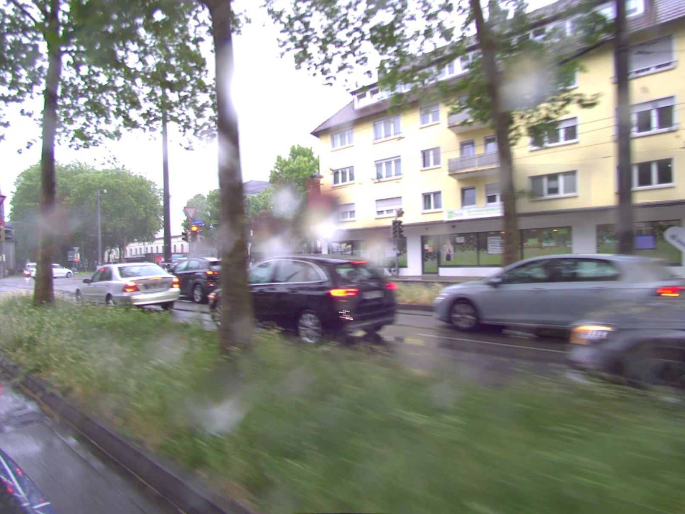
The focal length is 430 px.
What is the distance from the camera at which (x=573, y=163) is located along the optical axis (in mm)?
21947

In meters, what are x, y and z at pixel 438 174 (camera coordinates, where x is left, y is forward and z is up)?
(-6.15, 27.19, 5.08)

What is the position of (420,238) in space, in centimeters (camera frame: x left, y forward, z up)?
(-517, 2820, 117)

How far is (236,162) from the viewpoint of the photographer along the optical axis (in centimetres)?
481

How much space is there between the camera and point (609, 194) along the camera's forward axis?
20900 millimetres

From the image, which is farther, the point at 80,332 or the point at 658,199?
the point at 658,199

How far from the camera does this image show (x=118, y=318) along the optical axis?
7815 mm

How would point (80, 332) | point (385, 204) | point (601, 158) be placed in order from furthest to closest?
point (385, 204) → point (601, 158) → point (80, 332)

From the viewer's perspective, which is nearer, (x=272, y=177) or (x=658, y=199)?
(x=658, y=199)

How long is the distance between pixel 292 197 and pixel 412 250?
20839 mm

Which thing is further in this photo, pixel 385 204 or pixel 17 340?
pixel 385 204

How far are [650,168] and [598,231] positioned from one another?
3.54 m

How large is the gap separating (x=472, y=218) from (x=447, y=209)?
2.73m

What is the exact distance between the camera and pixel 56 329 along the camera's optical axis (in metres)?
7.22

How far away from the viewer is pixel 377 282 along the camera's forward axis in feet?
23.8

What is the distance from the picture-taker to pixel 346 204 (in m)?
32.5

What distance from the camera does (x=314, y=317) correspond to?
704 centimetres

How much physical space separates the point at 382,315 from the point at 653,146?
19535 millimetres

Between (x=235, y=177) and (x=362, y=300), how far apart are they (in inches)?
129

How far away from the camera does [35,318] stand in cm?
845

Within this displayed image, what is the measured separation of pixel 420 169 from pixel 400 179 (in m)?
1.69

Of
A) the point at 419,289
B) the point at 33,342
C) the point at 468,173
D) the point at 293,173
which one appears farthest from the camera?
the point at 293,173

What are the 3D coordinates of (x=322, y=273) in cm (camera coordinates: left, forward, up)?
(34, 715, -27)
